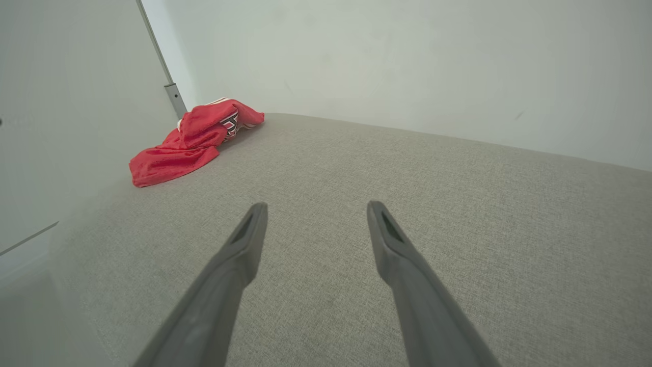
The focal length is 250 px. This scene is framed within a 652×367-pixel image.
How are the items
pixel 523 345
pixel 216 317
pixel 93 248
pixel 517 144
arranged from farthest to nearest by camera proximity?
pixel 517 144
pixel 93 248
pixel 523 345
pixel 216 317

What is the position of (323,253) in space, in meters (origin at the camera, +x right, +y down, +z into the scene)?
(-0.005, 0.046, 0.223)

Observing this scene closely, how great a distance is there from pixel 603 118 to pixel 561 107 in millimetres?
65

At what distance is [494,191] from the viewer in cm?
25.6

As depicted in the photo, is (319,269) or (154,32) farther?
(154,32)

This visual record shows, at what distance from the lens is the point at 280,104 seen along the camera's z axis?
2.640 feet

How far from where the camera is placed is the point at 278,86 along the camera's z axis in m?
0.77

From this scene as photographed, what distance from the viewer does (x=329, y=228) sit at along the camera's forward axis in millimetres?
244

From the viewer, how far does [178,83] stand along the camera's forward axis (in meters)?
1.01

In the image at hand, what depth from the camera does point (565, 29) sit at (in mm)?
364

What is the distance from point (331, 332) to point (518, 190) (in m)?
0.24

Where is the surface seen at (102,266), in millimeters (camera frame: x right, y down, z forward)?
(-257, 74, 270)

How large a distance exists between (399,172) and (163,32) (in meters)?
1.11

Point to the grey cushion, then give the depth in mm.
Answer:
[432, 194], 262 mm

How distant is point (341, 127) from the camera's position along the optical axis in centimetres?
45.7

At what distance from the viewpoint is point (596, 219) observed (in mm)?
212

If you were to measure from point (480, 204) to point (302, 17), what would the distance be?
2.062ft

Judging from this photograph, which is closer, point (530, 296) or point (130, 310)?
point (530, 296)
